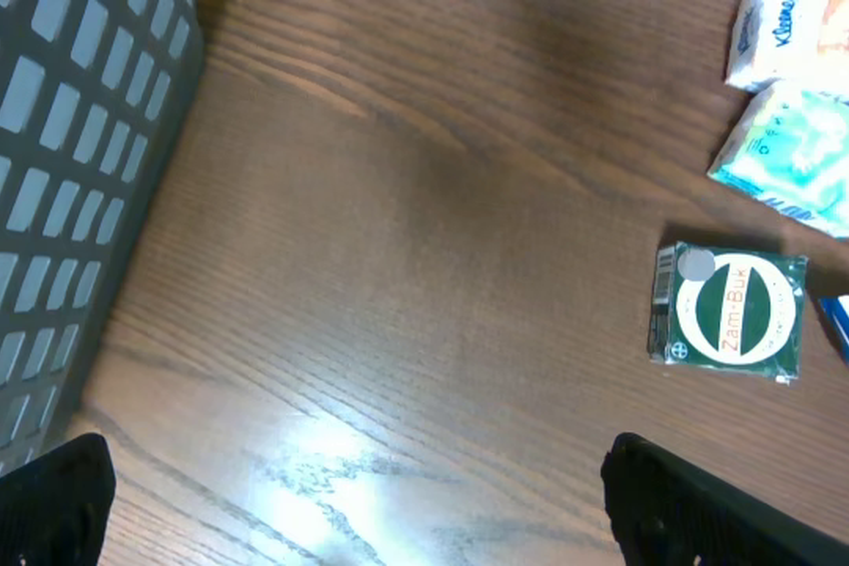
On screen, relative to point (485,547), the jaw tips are higher.
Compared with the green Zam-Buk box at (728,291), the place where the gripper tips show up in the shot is lower.
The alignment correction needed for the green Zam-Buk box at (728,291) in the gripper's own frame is 19.1 centimeters right and 4.4 centimeters down.
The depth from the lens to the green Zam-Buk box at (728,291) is 25.6 centimeters.
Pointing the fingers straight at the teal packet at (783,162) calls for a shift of 21.6 centimeters right and 1.6 centimeters up.
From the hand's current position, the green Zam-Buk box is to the right.
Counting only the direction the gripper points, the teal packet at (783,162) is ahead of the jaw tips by 18.3 centimeters.
